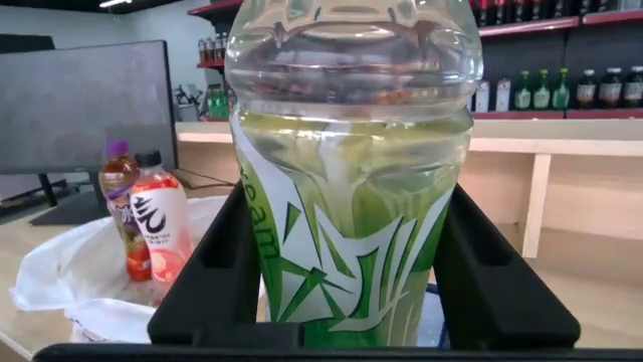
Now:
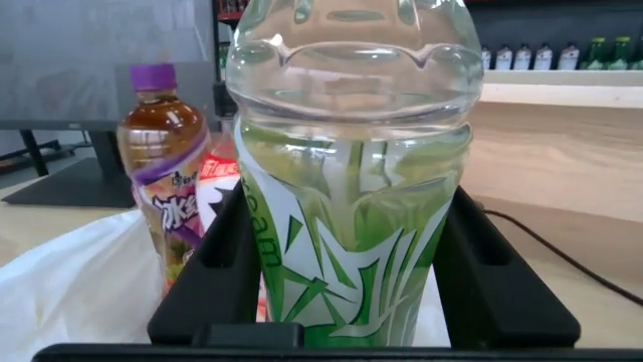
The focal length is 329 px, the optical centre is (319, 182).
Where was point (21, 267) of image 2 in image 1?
[50, 244]
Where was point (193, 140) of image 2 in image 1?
[135, 178]
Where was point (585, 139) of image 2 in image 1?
hidden
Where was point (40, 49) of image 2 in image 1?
[57, 119]
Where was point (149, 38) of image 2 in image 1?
[128, 110]
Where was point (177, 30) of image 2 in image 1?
[146, 105]
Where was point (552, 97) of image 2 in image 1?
hidden
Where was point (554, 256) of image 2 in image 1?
hidden
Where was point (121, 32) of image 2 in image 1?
[110, 107]
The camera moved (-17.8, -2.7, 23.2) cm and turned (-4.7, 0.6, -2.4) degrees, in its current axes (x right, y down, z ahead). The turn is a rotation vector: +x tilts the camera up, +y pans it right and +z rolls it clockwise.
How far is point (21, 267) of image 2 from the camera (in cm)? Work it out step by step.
Same point in image 1: (50, 244)
Lens distortion: small
Without the rotation = (50, 244) rotated by (4.7, -0.6, 2.4) degrees = (45, 206)
Parallax in y = 206 - 267 = -61 px
Pixels from centre = 206 - 182 = 24 px
Depth = (focal length * move down - pixels from centre * move ahead) / parallax = (329 * (-2.7) - 24 * 23.2) / (-61) = (-888.3 - 556.8) / (-61) = -1445.1 / (-61) = 23.7 cm
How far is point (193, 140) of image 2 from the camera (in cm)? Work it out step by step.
Same point in image 1: (135, 178)
Lens distortion: small
Without the rotation = (135, 178) rotated by (4.7, -0.6, 2.4) degrees = (130, 143)
Parallax in x = 130 - 193 = -63 px
Pixels from centre = 130 - 319 = -189 px
Depth = (focal length * move right - pixels from centre * move ahead) / parallax = (329 * (-17.8) - (-189) * 23.2) / (-63) = (-5856.2 - (-4384.8)) / (-63) = -1471.4 / (-63) = 23.4 cm
